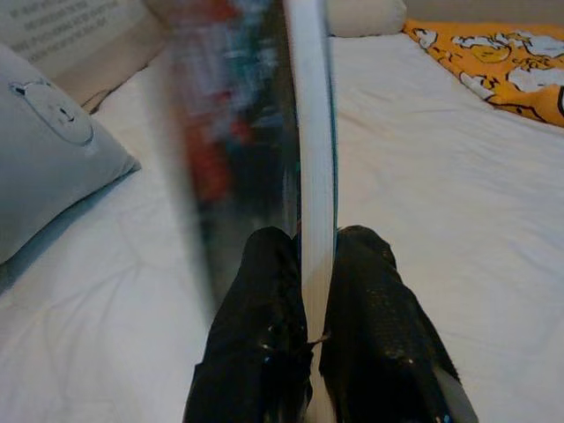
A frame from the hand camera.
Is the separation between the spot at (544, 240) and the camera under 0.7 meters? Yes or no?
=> yes
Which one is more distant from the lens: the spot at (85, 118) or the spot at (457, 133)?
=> spot at (457, 133)
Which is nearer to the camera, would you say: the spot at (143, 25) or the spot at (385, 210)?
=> spot at (385, 210)
